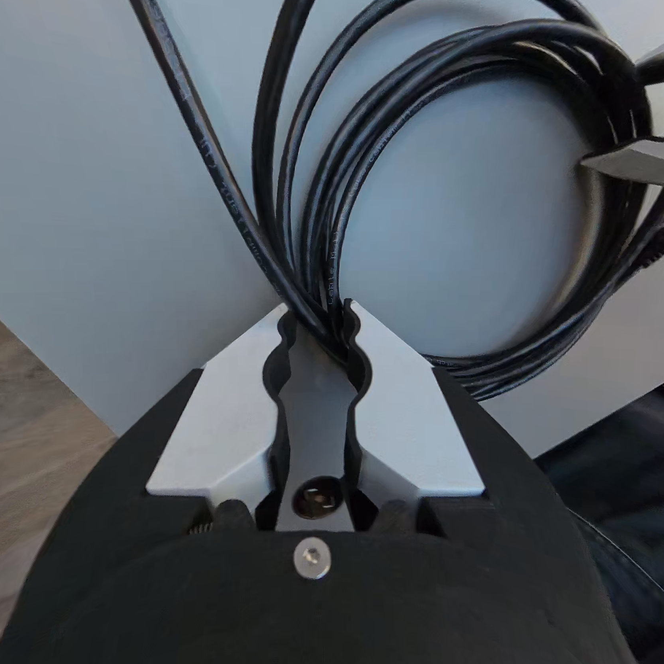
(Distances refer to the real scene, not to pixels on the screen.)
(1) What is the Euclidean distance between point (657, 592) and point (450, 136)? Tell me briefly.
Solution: Best guess: 31 centimeters.
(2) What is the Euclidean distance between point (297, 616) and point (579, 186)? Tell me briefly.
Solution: Best guess: 22 centimeters.
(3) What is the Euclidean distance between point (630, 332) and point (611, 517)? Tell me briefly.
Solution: Best guess: 15 centimeters.
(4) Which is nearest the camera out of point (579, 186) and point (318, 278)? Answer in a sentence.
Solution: Point (318, 278) sits closer.
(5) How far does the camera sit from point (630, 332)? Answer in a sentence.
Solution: Point (630, 332) sits about 23 centimeters away.
